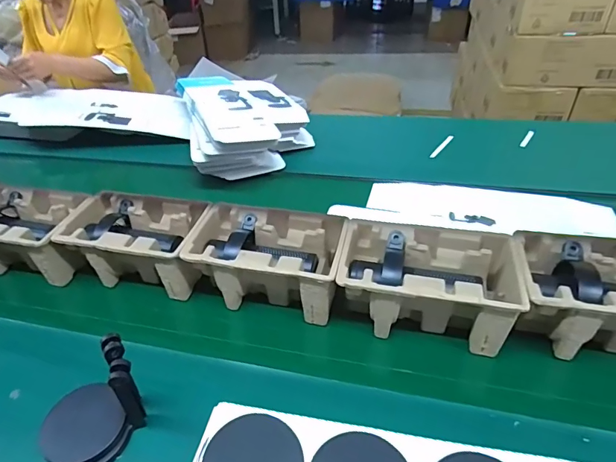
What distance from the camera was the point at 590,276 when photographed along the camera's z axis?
545mm

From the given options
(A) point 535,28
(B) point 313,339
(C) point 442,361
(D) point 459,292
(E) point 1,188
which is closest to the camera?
(D) point 459,292

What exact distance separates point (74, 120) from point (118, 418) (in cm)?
100.8

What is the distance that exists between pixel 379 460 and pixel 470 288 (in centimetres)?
24.2

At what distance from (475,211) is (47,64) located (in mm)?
1363

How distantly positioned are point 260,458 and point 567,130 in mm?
1072

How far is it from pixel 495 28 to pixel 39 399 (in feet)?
7.043

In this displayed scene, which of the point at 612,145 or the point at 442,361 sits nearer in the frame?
the point at 442,361

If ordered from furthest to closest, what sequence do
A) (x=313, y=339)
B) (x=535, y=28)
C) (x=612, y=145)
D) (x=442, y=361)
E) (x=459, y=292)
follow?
(x=535, y=28), (x=612, y=145), (x=313, y=339), (x=442, y=361), (x=459, y=292)

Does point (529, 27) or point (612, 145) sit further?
point (529, 27)

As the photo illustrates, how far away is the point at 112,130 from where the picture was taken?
44.82 inches

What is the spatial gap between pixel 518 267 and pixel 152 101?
113.0 cm

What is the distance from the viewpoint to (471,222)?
0.805 meters

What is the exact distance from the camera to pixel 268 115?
102.0 centimetres

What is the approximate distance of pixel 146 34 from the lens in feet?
7.831

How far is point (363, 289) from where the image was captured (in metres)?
0.553

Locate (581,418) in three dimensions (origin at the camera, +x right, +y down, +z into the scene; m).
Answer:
(0.363, 0.250, 0.594)

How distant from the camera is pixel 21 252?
689 millimetres

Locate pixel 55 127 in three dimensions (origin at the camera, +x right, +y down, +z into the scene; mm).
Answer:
(-729, -300, 1170)

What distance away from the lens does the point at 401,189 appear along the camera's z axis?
0.897 meters

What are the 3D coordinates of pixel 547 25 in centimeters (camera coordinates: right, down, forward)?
(80.4, -69.5, 149.8)

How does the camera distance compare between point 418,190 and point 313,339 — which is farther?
point 418,190

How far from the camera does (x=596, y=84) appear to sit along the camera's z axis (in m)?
1.593
